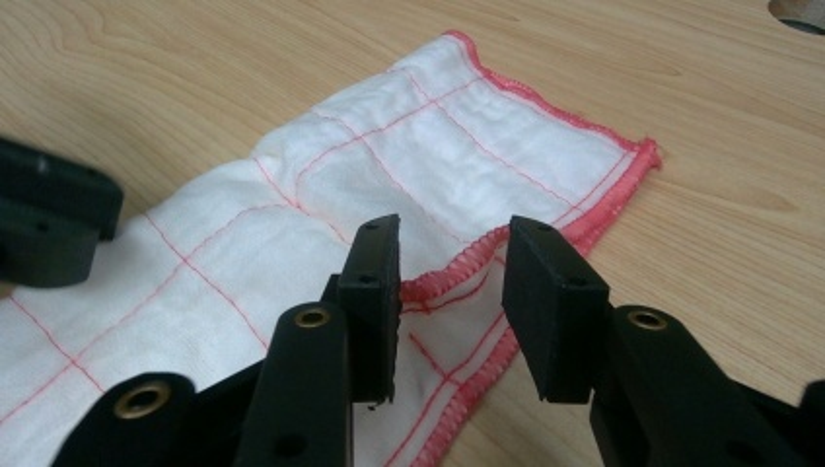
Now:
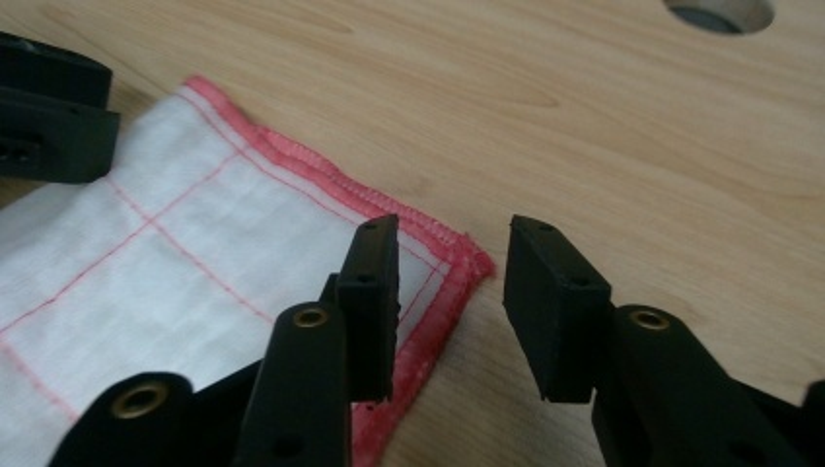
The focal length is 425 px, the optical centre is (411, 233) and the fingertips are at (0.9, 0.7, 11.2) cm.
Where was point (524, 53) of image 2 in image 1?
[653, 40]
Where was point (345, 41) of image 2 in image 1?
[513, 26]
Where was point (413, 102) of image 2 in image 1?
[568, 66]
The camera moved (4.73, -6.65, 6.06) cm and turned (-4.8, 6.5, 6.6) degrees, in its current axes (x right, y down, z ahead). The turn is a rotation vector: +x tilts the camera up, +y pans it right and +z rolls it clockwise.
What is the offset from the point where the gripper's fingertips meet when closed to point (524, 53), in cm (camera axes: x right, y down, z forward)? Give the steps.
In image 1: (653, 40)
Lens distortion: small
Corrected for the turn = (653, 40) rotated by (4.8, -6.5, -6.6) degrees = (577, -17)
Shift in y = -17 − 53 = -70 px
Pixels from centre = -17 − 233 = -250 px
Depth = (focal length × move down − pixels from centre × move ahead) / shift = (425 × (-6.65) − (-250) × 6.06) / (-70) = (-2826.25 − (-1515)) / (-70) = -1311.25 / (-70) = 18.7 cm
Right of the camera = (x − centre x) × depth / focal length = (524 − 411) × 18.7 / 425 = 5.0 cm
Down from the camera = (y − centre y) × depth / focal length = (53 − 233) × 18.7 / 425 = -7.9 cm
From the fingertips = (right, down, depth) − fingertips = (5.0, -7.9, 18.7) − (0.9, 0.7, 11.2) = (4.1, -8.6, 7.5) cm
Between the fingers? no
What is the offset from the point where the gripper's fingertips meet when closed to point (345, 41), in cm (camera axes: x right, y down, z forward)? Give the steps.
In image 1: (513, 26)
Lens distortion: small
Corrected for the turn = (513, 26) rotated by (4.8, -6.5, -6.6) degrees = (440, -24)
Shift in x = 440 − 345 = 95 px
Pixels from centre = 440 − 411 = 29 px
Depth = (focal length × move right − pixels from centre × move ahead) / shift = (425 × 4.73 − 29 × 6.06) / 95 = (2010.25 − 175.74) / 95 = 1834.51 / 95 = 19.3 cm
Right of the camera = (x − centre x) × depth / focal length = (345 − 411) × 19.3 / 425 = -3.0 cm
Down from the camera = (y − centre y) × depth / focal length = (41 − 233) × 19.3 / 425 = -8.7 cm
From the fingertips = (right, down, depth) − fingertips = (-3.0, -8.7, 19.3) − (0.9, 0.7, 11.2) = (-3.9, -9.4, 8.1) cm
Between the fingers? no
